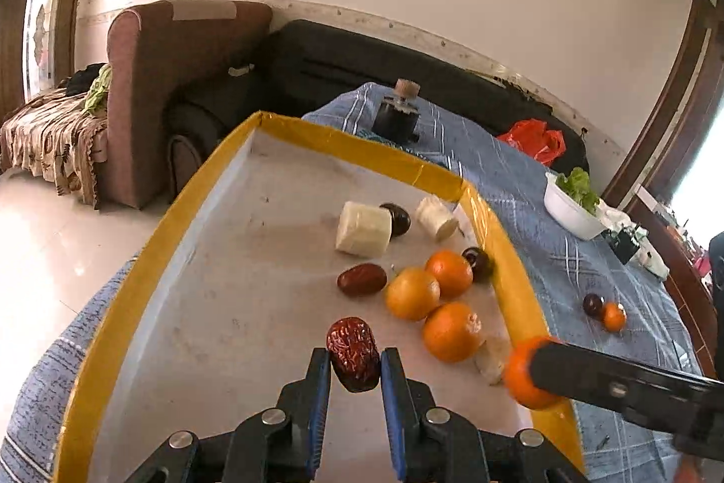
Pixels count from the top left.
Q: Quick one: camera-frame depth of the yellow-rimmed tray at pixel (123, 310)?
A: 3.9 in
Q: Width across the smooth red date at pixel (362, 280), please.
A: 0.8 in
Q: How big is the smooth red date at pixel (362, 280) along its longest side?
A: 1.3 in
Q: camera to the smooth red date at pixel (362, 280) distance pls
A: 7.3 in
